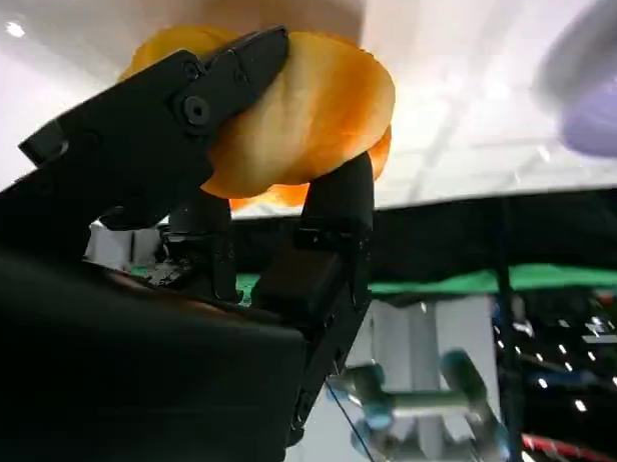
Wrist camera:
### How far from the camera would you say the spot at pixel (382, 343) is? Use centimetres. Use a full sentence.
Measured from the camera, the spot at pixel (382, 343) is 146.1 cm away.

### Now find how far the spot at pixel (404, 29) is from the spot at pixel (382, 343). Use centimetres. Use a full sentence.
The spot at pixel (382, 343) and the spot at pixel (404, 29) sit about 141.7 cm from each other.

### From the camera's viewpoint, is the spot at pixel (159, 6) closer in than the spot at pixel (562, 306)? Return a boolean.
True

